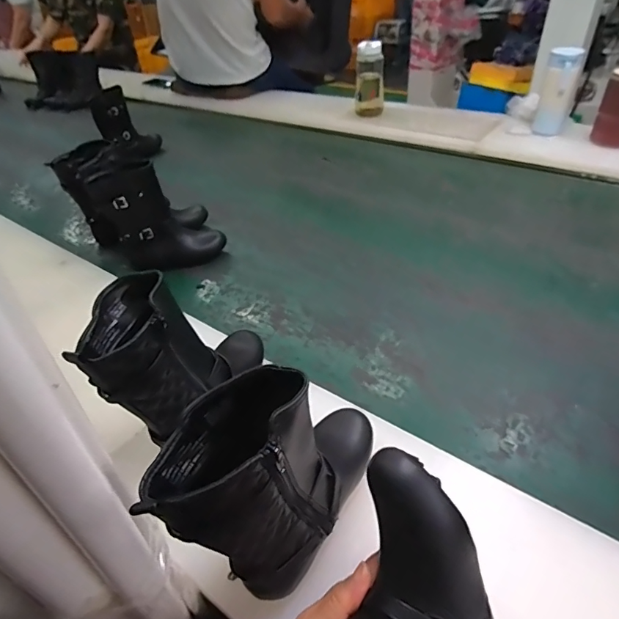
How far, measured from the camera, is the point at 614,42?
1.869 m

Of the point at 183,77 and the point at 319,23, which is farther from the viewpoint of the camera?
the point at 319,23

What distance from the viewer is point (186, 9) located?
1.445 metres

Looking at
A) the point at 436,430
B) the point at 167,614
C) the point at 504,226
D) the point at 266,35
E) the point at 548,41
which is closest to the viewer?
the point at 167,614

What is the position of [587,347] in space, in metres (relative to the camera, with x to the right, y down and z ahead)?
(0.400, 0.054, 0.632)

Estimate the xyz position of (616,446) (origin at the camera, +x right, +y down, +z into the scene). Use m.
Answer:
(0.348, 0.155, 0.500)

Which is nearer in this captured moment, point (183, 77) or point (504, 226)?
point (504, 226)

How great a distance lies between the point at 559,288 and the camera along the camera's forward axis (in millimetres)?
743

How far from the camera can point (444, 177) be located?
106.2 cm

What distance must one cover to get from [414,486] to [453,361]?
1.218 feet

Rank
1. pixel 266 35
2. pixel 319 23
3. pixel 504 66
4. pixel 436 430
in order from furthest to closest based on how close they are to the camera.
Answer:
pixel 319 23 > pixel 266 35 > pixel 504 66 > pixel 436 430

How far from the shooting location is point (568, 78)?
3.409 ft

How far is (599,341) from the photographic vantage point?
2.098ft

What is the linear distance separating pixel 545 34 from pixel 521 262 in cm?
74.5

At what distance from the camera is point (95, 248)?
0.944 meters

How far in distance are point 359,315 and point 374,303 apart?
0.122 feet

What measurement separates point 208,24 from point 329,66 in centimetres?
68.3

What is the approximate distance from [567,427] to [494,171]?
734mm

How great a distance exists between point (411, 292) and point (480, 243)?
0.202 m

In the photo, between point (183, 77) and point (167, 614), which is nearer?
point (167, 614)

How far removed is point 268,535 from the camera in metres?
0.306

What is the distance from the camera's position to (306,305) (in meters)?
0.739

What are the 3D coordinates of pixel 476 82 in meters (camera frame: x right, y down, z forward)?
(0.529, -0.719, 1.395)
